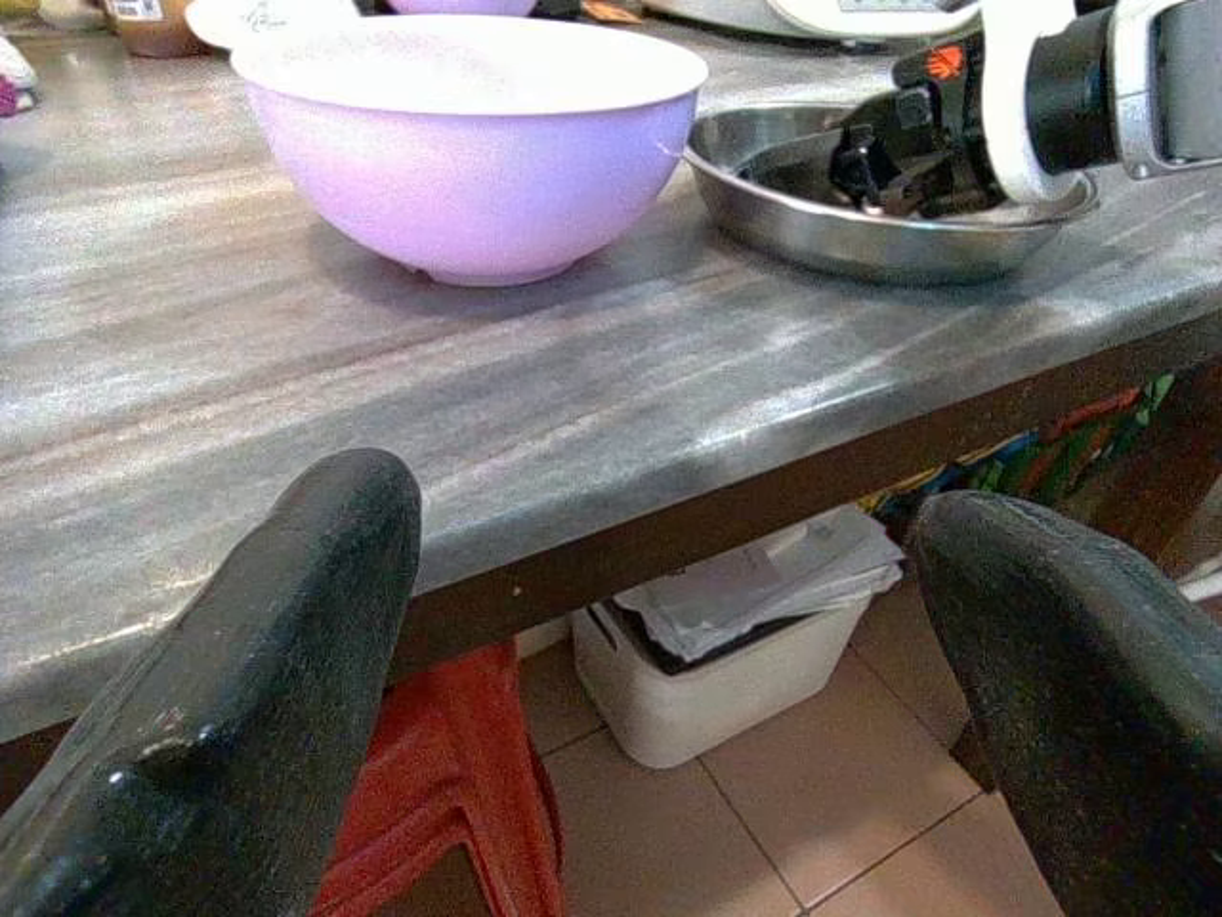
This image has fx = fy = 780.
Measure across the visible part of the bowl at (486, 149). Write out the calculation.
Real size: about 12.0 cm
Edges: (272, 149), (682, 149)
Size in the image = 682 - 272 = 410 px
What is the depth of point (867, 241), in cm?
25.1
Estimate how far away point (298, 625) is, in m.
0.065
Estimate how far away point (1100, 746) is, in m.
0.067
